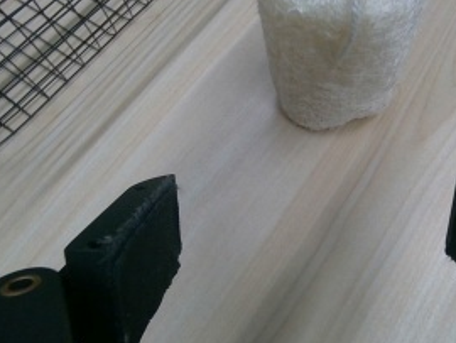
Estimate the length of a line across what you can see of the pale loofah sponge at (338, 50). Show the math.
Real size: about 5.5 cm
Edges: (267, 50), (407, 50)
Size in the image = 407 - 267 = 140 px
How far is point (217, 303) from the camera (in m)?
0.164
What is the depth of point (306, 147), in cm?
18.9
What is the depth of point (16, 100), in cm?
20.0
